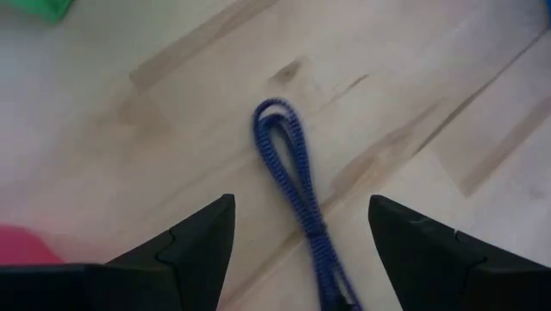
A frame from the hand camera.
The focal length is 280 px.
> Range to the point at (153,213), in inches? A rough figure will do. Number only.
5
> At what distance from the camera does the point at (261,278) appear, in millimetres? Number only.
142
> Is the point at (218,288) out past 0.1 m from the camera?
no
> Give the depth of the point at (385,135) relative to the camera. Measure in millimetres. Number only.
164
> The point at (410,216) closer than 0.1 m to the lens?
yes
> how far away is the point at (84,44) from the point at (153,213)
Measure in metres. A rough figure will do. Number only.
0.09
